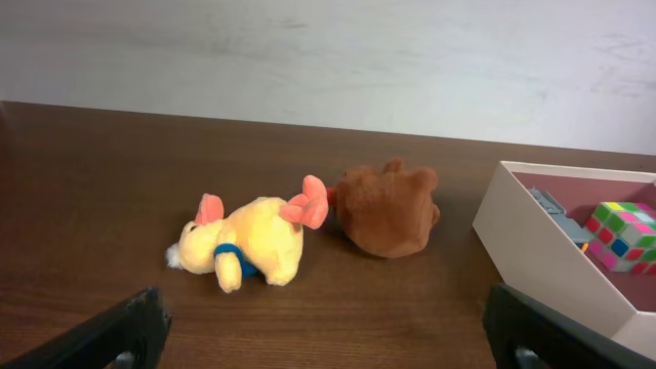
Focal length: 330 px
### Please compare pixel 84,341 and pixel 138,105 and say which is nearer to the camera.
Pixel 84,341.

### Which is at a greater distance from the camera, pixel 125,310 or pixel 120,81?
Pixel 120,81.

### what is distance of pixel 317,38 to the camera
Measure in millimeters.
About 555 mm.

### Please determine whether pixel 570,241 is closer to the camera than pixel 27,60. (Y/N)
Y.

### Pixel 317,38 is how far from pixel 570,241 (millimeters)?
About 465 mm.

